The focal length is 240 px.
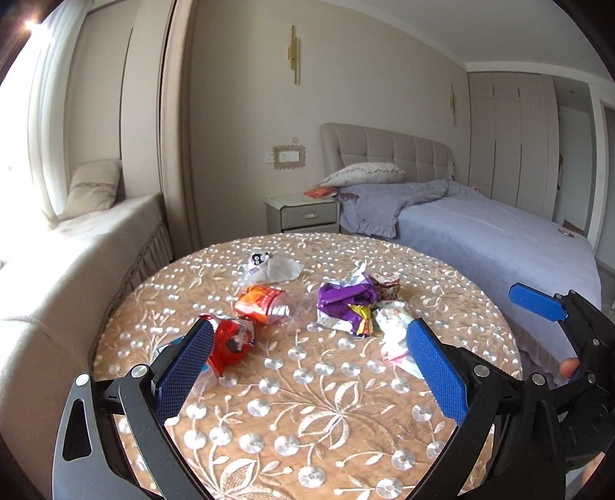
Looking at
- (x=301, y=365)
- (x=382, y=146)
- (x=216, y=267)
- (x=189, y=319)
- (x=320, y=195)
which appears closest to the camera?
(x=301, y=365)

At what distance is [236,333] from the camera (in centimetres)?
26.6

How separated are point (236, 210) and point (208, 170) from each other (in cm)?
38.5

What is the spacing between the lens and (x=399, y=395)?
0.23 meters

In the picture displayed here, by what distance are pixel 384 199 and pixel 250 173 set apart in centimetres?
101.8

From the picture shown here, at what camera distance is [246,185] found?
172.7cm

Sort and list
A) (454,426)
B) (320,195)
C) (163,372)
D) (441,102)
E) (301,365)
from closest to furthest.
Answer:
(163,372) → (454,426) → (301,365) → (320,195) → (441,102)

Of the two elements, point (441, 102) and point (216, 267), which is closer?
point (216, 267)

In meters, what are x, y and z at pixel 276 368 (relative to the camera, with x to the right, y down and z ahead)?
(-0.041, 0.139, 0.272)

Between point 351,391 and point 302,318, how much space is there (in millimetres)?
151

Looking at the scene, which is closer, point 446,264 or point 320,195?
point 446,264

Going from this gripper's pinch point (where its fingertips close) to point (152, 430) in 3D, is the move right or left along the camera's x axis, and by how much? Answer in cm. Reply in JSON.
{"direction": "left", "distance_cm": 4.1}

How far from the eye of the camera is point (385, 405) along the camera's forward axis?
0.21m

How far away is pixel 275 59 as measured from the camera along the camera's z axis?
4.527ft

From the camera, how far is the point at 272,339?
0.32 m

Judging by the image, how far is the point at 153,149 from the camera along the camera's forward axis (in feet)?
3.31

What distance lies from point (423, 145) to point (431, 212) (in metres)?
1.52

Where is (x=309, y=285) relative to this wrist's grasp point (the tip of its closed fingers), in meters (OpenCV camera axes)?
(0.001, 0.020, 0.324)

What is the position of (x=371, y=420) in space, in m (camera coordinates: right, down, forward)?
(0.066, 0.171, 0.200)

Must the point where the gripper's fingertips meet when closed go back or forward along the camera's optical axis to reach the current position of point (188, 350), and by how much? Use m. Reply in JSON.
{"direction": "back", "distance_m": 0.049}

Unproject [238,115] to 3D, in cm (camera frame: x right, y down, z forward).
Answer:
(-52.9, -105.1, 147.9)

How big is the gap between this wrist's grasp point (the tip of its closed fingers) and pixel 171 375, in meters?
0.08

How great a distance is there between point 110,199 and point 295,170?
1.39 meters

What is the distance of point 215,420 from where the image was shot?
19.5cm

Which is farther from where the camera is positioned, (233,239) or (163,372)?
(233,239)

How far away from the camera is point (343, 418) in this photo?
0.21m

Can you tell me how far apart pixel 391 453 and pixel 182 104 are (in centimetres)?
145.0
